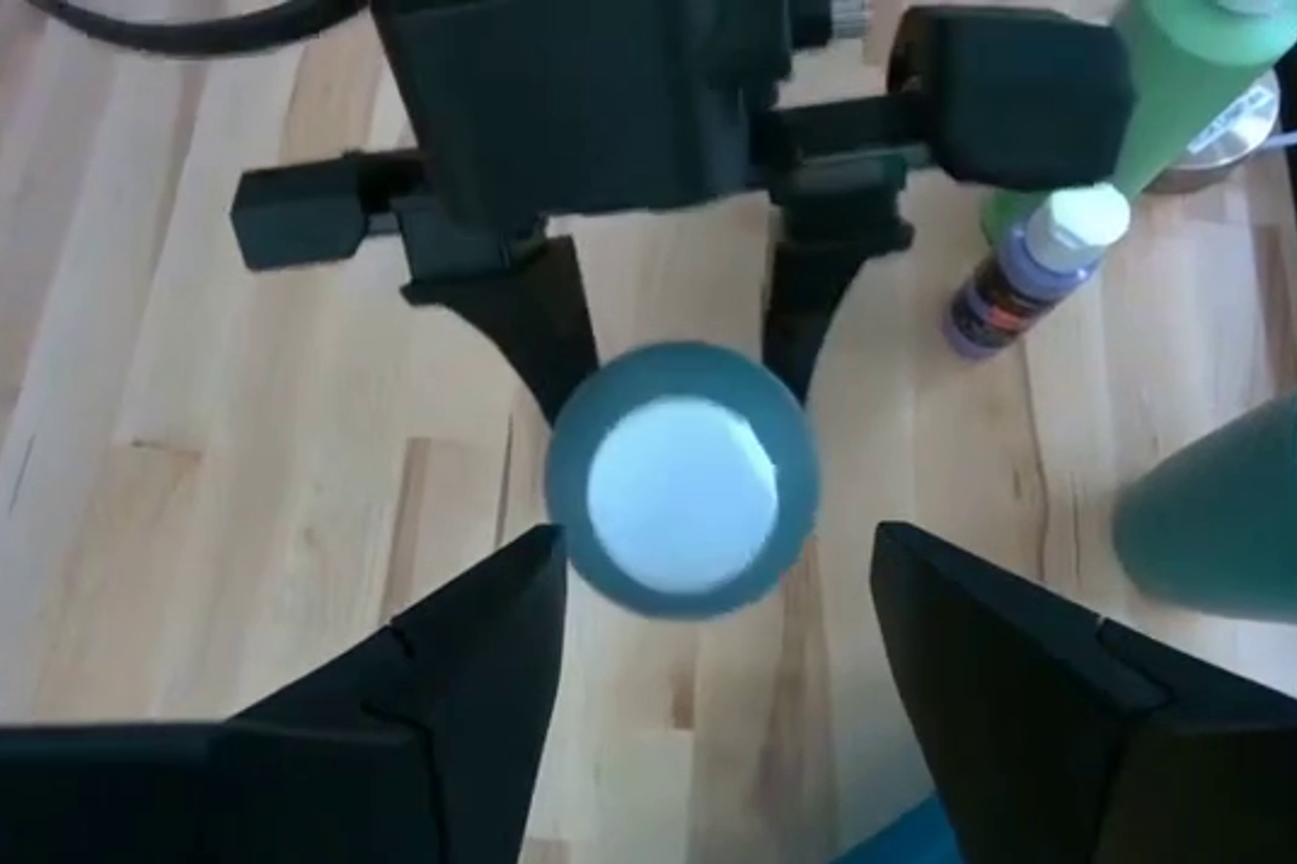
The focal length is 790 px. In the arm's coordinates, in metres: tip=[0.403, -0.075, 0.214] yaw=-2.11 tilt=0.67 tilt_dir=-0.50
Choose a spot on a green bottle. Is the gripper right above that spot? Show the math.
Green bottle: pixel (1198, 61)
Going straight down, the gripper lands at: (736, 579)
Offset right in the picture: about 0.149 m
Offset up in the picture: about 0.165 m
Picture right, in the arm's axes = (cos(yaw), sin(yaw)) = (cos(-2.11), sin(-2.11)) = (-0.513, -0.858)
Picture up, in the arm's axes = (-sin(yaw), cos(yaw)) = (0.858, -0.513)
Move = offset right * picture right + offset up * picture up = 0.149 * (-0.513, -0.858) + 0.165 * (0.858, -0.513) = (0.065, -0.212) m
Target = tip + move = (0.403, -0.075) + (0.065, -0.212) = (0.468, -0.287) m
Length of the move = sqrt(0.065^2 + (-0.212)^2) = 0.222 m
Lined up (within 0.02 m)? 0.222 >= 0.02, so no
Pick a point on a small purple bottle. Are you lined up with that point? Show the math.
Small purple bottle: pixel (1029, 269)
Going straight down, the gripper lands at: (736, 579)
Offset right in the picture: about 0.115 m
Offset up in the picture: about 0.127 m
Picture right, in the arm's axes = (cos(yaw), sin(yaw)) = (cos(-2.11), sin(-2.11)) = (-0.513, -0.858)
Picture up, in the arm's axes = (-sin(yaw), cos(yaw)) = (0.858, -0.513)
Move = offset right * picture right + offset up * picture up = 0.115 * (-0.513, -0.858) + 0.127 * (0.858, -0.513) = (0.050, -0.164) m
Target = tip + move = (0.403, -0.075) + (0.050, -0.164) = (0.453, -0.239) m
Length of the move = sqrt(0.050^2 + (-0.164)^2) = 0.171 m
Lined up (within 0.02 m)? 0.171 >= 0.02, so no
